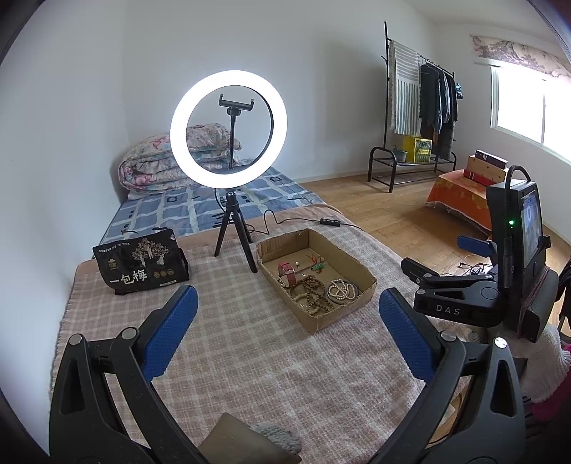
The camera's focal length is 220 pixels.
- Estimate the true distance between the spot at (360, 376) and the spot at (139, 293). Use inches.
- Approximately 21.1 in.
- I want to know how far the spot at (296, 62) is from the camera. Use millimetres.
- Approximately 1516 mm.
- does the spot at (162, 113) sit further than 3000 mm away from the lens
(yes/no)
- No.
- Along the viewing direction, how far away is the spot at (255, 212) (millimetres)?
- Approximately 860 mm.
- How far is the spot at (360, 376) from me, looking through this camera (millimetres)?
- Approximately 292 mm.
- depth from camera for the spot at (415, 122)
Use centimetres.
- Approximately 181.2 cm.
